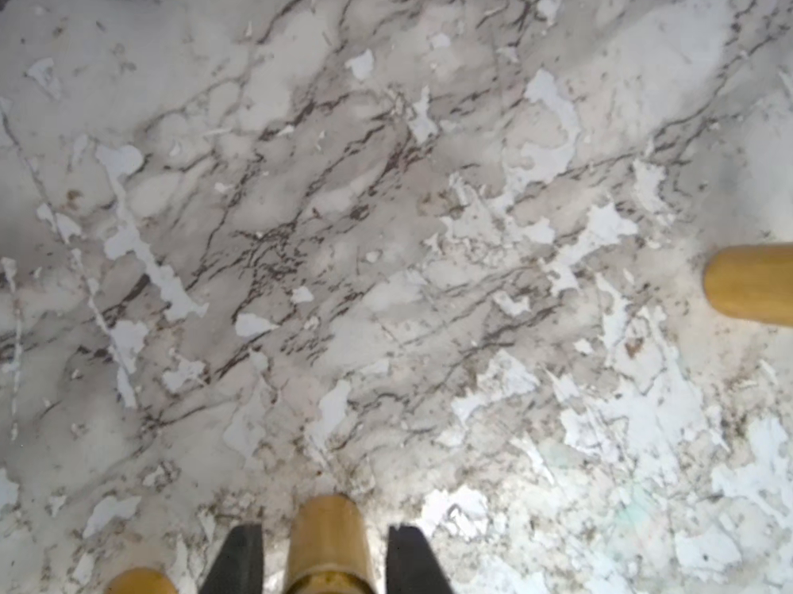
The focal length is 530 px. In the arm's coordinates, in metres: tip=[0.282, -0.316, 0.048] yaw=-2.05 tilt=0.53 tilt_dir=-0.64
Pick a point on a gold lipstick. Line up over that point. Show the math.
Gold lipstick: pixel (329, 590)
Spot straight below the gripper: (319, 546)
Error right in the picture: about 0.000 m
Error up in the picture: about -0.003 m
Picture right, in the arm's axes = (cos(yaw), sin(yaw)) = (cos(-2.05), sin(-2.05)) = (-0.461, -0.887)
Picture up, in the arm's axes = (-sin(yaw), cos(yaw)) = (0.887, -0.461)
Move = error right * picture right + error up * picture up = 0.000 * (-0.461, -0.887) + (-0.003) * (0.887, -0.461) = (-0.003, 0.001) m
Goal = tip + move = (0.282, -0.316) + (-0.003, 0.001) = (0.279, -0.315) m
Length of the move = sqrt((-0.003)^2 + 0.001^2) = 0.003 m
Already lined up (within 0.02 m)? 0.003 < 0.02, so yes
